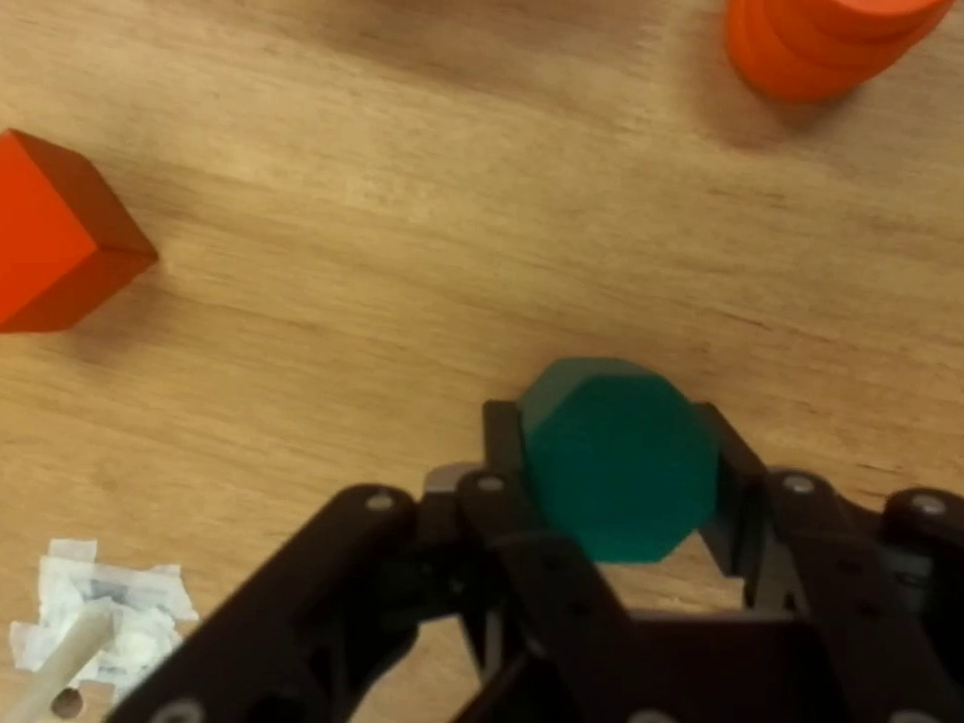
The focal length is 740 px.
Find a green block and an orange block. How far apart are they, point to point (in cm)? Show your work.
Green block: pixel (619, 443), depth ≈ 14.0 cm
Orange block: pixel (25, 232), depth ≈ 15.7 cm
Offset in the image plane ≈ 13.0 cm
Depth offset = 15.7 - 14.0 = 1.7 cm
Total distance = sqrt(offset in the image plane^2 + depth offset^2) = sqrt(13.0^2 + 1.7^2) = 13.1 cm
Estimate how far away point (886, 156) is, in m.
0.17
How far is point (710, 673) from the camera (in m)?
0.09
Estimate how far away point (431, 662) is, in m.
0.19
